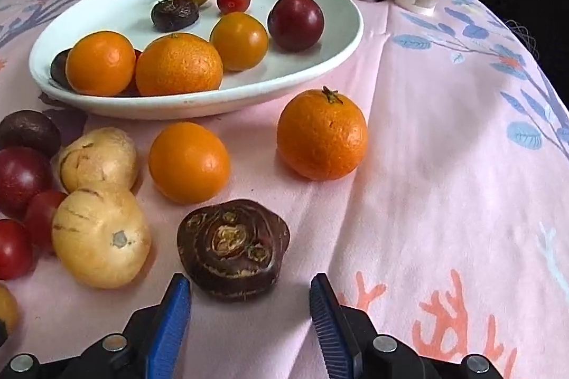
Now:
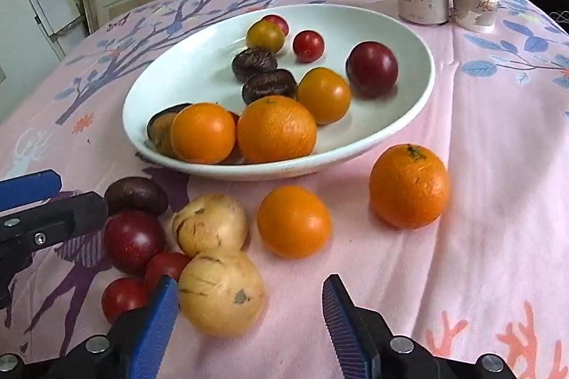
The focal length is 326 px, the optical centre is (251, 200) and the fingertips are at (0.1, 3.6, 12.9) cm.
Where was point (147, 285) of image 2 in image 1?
[26, 227]
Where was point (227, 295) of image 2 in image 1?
[102, 233]
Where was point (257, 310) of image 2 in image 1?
[140, 258]
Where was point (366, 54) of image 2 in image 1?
[291, 6]
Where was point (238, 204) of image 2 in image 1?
[129, 140]
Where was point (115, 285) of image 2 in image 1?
out of view
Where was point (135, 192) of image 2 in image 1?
[25, 126]
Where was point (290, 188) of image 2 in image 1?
[188, 124]
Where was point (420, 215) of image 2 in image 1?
[333, 163]
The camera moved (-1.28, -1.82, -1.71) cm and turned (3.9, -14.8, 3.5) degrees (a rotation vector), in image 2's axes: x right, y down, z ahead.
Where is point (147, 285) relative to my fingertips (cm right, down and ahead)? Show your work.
Match in image 1: (26, 227)
Lens distortion: significant, but it mostly cancels in the depth
Without the rotation = (26, 227) rotated by (-3.9, 14.8, -3.5) degrees = (135, 255)
Disparity in y = 255 − 285 = -30 px
Pixels from centre = 255 − 200 = 55 px
Depth = (focal length × move down − pixels from centre × move ahead) ÷ disparity = (326 × (-1.82) − 55 × (-1.71)) ÷ (-30) = (-593.32 − (-94.05)) ÷ (-30) = -499.27 ÷ (-30) = 16.6 cm
Right of the camera ≈ -5.6 cm
Down from the camera ≈ 4.6 cm
From the fingertips = (right, down, depth) − fingertips = (-5.6, 4.6, 16.6) − (0.1, 3.6, 12.9) = (-5.7, 1.0, 3.7) cm
Between the fingers? no
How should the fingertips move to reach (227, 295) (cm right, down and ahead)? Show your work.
Match in image 1: (102, 233)
Lens distortion: significant, but it mostly cancels in the depth
Without the rotation = (102, 233) rotated by (-3.9, 14.8, -3.5) degrees = (197, 258)
Disparity in y = 258 − 295 = -37 px
Pixels from centre = 258 − 200 = 58 px
Depth = (focal length × move down − pixels from centre × move ahead) ÷ disparity = (326 × (-1.82) − 58 × (-1.71)) ÷ (-37) = (-593.32 − (-99.18)) ÷ (-37) = -494.14 ÷ (-37) = 13.4 cm
Right of the camera = (x − centre x) × depth ÷ focal length = (227 − 251) × 13.4 ÷ 326 = -1.0 cm
Down from the camera = (y − centre y) × depth ÷ focal length = (295 − 200) × 13.4 ÷ 326 = 3.9 cm
From the fingertips = (right, down, depth) − fingertips = (-1.0, 3.9, 13.4) − (0.1, 3.6, 12.9) = (-1.1, 0.3, 0.5) cm
Between the fingers? yes
